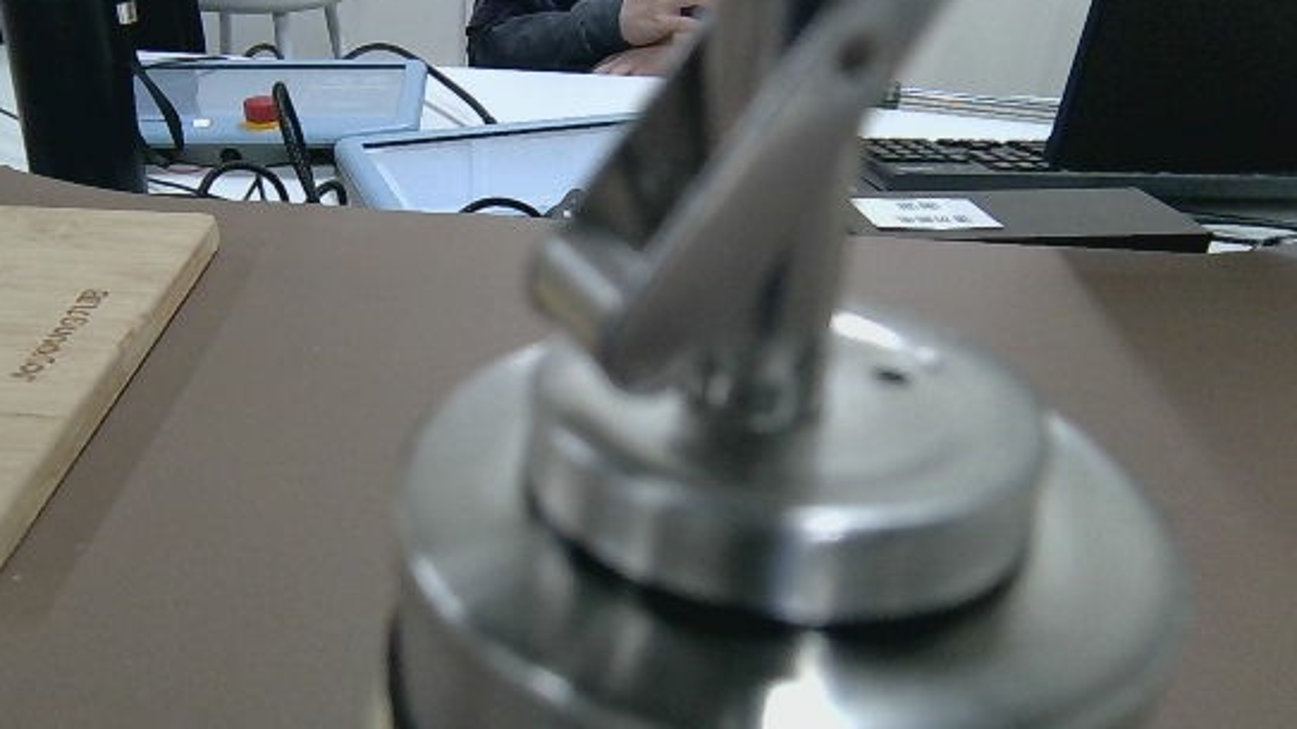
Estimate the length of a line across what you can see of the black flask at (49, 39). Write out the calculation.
Actual size ≈ 7.3 cm
Edges: (3, 42), (130, 35)
Size in pixels = √((130 − 3)² + (42 − 35)²) = 127 px
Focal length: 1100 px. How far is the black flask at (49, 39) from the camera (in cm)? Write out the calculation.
Distance = focal length × actual size / size in pixels = 1100 × 7.3 / 127 = 63.2 cm
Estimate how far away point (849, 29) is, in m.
0.133
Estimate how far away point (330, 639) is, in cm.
29.1
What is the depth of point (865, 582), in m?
0.158
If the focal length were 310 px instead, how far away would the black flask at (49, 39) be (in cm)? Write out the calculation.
Distance = focal length × actual size / size in pixels = 310 × 7.3 / 127 = 17.8 cm
